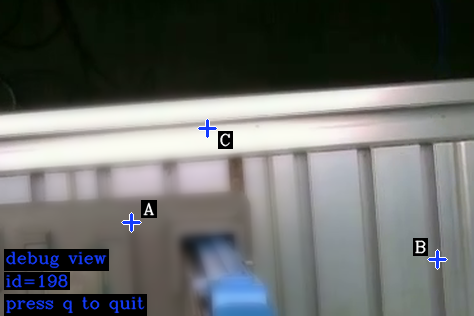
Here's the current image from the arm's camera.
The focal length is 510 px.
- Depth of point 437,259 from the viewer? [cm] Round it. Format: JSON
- {"result_cm": 31}
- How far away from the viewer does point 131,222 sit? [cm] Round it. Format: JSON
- {"result_cm": 29}
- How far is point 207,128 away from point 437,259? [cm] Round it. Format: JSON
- {"result_cm": 17}
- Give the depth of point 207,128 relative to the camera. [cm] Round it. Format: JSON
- {"result_cm": 31}
